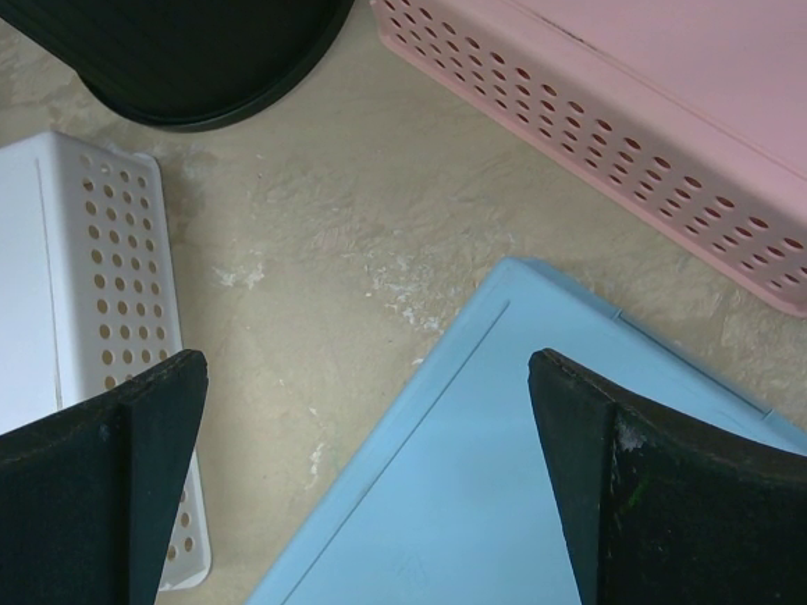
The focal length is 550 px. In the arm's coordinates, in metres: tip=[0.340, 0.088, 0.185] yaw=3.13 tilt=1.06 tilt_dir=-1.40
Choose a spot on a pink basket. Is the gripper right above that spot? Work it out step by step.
Pink basket: pixel (654, 77)
Where the gripper would land: (433, 366)
Error right in the picture ~ 0.094 m
Error up in the picture ~ 0.113 m
Picture right, in the arm's axes = (cos(yaw), sin(yaw)) = (cos(3.13), sin(3.13)) = (-1.000, 0.012)
Picture up, in the arm's axes = (-sin(yaw), cos(yaw)) = (-0.012, -1.000)
Move = error right * picture right + error up * picture up = 0.094 * (-1.000, 0.012) + 0.113 * (-0.012, -1.000) = (-0.095, -0.112) m
New position = tip + move = (0.340, 0.088) + (-0.095, -0.112) = (0.245, -0.024) m
Length of the move = sqrt((-0.095)**2 + (-0.112)**2) = 0.147 m
Lined up (within 0.02 m)? 0.147 >= 0.02, so no
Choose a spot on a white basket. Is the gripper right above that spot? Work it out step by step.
White basket: pixel (48, 295)
Where the gripper would land: (433, 366)
Error right in the picture ~ -0.211 m
Error up in the picture ~ 0.042 m
Picture right, in the arm's axes = (cos(yaw), sin(yaw)) = (cos(3.13), sin(3.13)) = (-1.000, 0.012)
Picture up, in the arm's axes = (-sin(yaw), cos(yaw)) = (-0.012, -1.000)
Move = error right * picture right + error up * picture up = -0.211 * (-1.000, 0.012) + 0.042 * (-0.012, -1.000) = (0.210, -0.045) m
New position = tip + move = (0.340, 0.088) + (0.210, -0.045) = (0.550, 0.043) m
Length of the move = sqrt(0.210**2 + (-0.045)**2) = 0.215 m
Lined up (within 0.02 m)? 0.215 >= 0.02, so no
